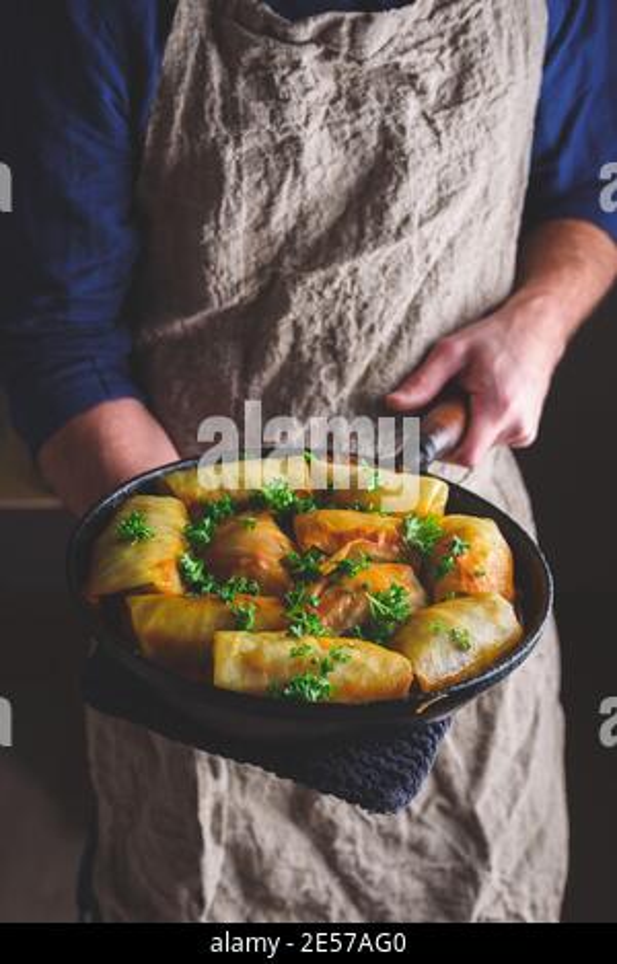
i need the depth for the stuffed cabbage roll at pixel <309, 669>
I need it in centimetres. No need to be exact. Close to 99 centimetres.
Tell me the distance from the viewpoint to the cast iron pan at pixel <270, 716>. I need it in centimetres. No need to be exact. About 97 centimetres.
